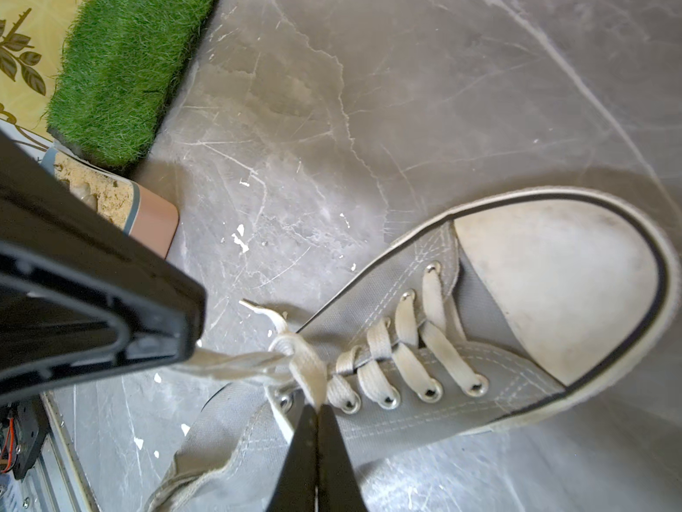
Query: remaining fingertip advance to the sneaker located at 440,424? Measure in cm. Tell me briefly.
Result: 1.5 cm more.
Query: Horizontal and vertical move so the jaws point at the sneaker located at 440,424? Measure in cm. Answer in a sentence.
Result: That's 5.1 cm right and 2.3 cm down.
